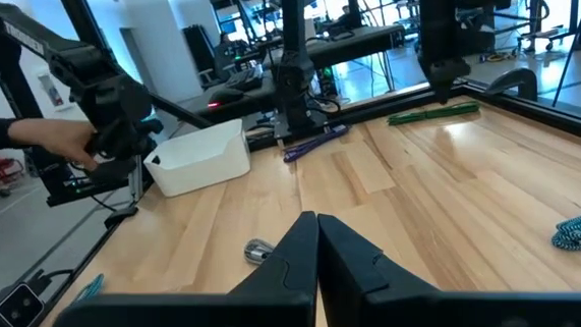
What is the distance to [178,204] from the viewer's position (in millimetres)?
603

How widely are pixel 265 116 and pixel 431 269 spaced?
787mm

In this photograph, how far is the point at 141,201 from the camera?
25.96 inches

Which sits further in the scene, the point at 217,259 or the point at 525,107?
the point at 525,107

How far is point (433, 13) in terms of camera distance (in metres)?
0.537

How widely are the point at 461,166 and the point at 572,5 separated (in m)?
4.497

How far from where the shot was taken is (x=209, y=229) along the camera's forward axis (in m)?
0.489

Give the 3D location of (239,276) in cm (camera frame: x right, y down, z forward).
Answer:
(-5.8, 13.0, 37.5)

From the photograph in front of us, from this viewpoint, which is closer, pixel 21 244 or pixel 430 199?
pixel 430 199

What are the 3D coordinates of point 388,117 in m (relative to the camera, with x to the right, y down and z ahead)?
(0.214, -0.100, 0.725)

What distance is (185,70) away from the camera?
5.143m

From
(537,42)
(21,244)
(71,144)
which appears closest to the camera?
(71,144)

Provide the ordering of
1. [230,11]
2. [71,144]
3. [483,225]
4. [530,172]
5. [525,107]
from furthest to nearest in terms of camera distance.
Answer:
[230,11] → [525,107] → [71,144] → [530,172] → [483,225]

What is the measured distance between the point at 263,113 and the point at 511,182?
2.451ft

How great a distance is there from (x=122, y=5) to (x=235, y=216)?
18.400ft

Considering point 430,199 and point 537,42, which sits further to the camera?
point 537,42

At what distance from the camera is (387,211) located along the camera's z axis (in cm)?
41.5

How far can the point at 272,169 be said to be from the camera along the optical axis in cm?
63.0

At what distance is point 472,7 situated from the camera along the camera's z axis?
1.666 feet

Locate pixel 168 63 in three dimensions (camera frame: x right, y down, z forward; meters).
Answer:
(-1.912, -1.559, 5.134)

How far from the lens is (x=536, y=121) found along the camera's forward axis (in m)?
0.526

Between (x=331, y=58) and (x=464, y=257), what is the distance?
32.97 inches

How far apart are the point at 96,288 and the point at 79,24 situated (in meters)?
0.521
